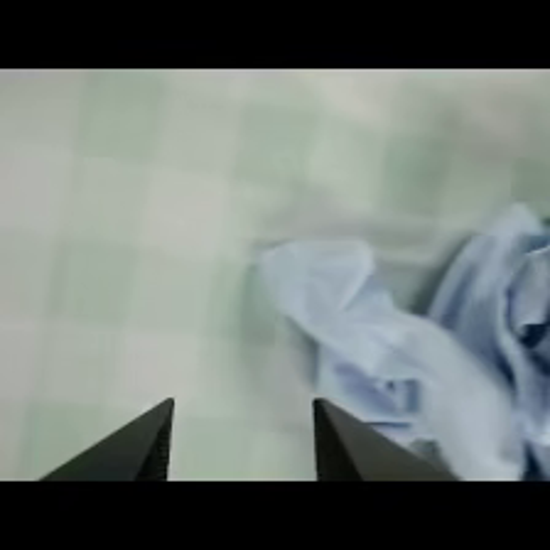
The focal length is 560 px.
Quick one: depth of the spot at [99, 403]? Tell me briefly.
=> Close to 0.295 meters.
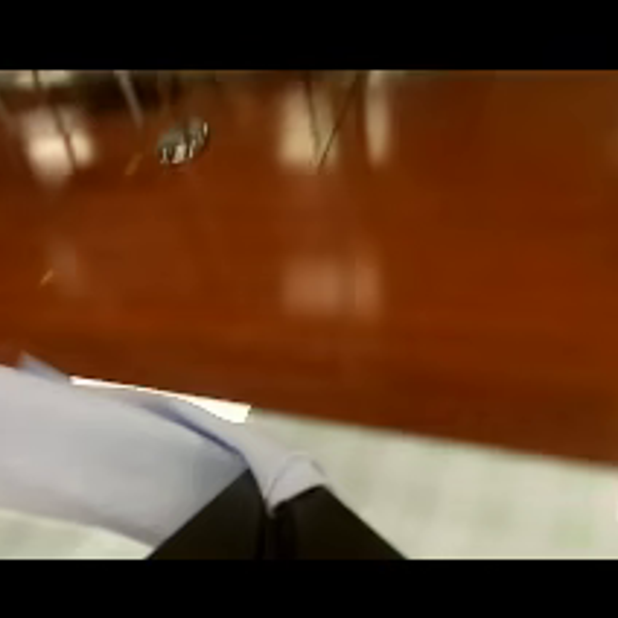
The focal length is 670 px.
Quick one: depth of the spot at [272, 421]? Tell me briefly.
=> Close to 0.828 meters.
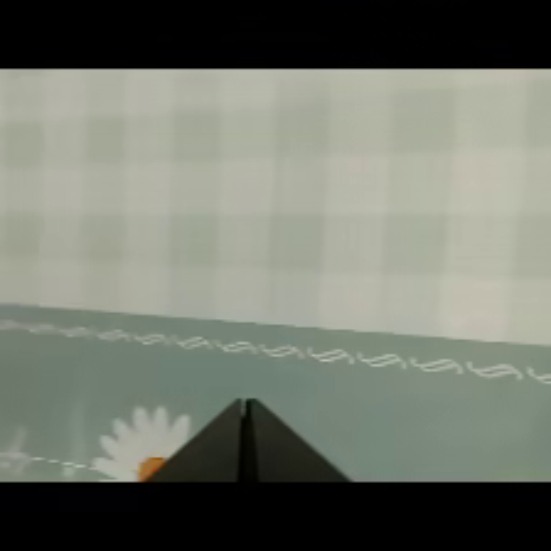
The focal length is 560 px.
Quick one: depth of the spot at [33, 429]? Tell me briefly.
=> Close to 0.500 meters.
